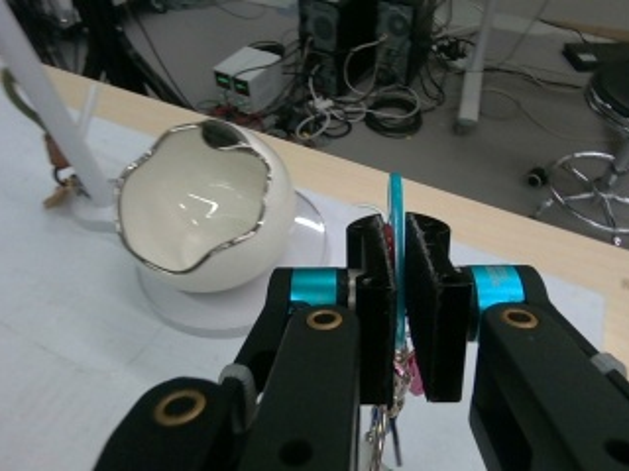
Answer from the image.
By my estimate, the spot at (254, 116) is 1.62 m from the camera.
Relative to the camera, the spot at (215, 116) sits at a depth of 1.59 m.
The z-distance from the camera to the spot at (284, 71) is 1.71 m.
